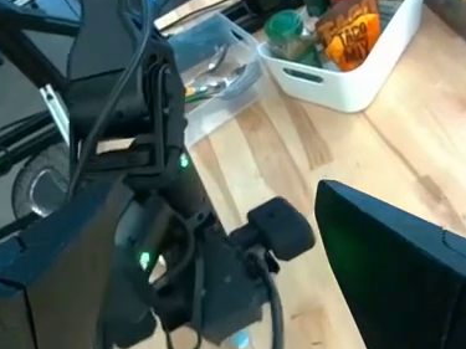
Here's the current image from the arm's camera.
### Compared with the jaws, is the white bin at (344, 92) on the left or the right?
Measured against the claw, the white bin at (344, 92) lies right.

### The taco seasoning packet at (347, 25), relative to the gripper: left side or right side?
From the hand's current position, the taco seasoning packet at (347, 25) is to the right.

### How far in the gripper's pointing direction does the taco seasoning packet at (347, 25) lie beyond the fingertips?
The axial distance from the jaws to the taco seasoning packet at (347, 25) is 373 mm.

### How far does the arm still need to advance before the fingertips are even with the white bin at (344, 92)?
In the pointing direction, the distance still to close between the jaws and the white bin at (344, 92) is 356 mm.

